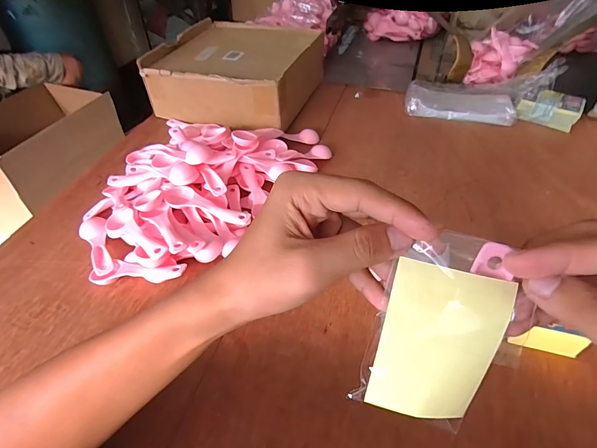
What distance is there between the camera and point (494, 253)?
0.572 ft

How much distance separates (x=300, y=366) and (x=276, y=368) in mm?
24

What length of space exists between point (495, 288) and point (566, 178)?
48.1cm

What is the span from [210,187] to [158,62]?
34.4 centimetres

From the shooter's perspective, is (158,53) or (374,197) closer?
(374,197)

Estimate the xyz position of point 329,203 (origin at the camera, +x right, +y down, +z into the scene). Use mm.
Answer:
(16, -10, 178)

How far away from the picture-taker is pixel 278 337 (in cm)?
35.4

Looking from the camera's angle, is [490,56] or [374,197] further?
[490,56]

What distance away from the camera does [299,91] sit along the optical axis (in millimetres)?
649

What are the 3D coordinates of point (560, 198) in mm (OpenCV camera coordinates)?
(377, -36, 503)

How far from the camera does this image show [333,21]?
801mm

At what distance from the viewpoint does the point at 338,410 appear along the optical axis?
0.305 metres

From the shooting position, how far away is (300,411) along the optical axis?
306 millimetres

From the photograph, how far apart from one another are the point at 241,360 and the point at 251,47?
59.4 centimetres

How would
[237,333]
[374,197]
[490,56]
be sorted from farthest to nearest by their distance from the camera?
[490,56], [237,333], [374,197]

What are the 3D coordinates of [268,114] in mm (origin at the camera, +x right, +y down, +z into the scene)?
(-49, -182, 581)

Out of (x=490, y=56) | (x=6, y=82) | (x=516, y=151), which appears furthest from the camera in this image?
(x=6, y=82)

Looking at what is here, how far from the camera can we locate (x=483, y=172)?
0.543 m

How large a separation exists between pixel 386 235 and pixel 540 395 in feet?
0.876

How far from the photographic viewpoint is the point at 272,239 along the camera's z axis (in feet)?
0.590

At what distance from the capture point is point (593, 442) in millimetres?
288

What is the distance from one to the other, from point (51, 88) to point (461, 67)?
88.64 inches

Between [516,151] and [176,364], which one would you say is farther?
[516,151]
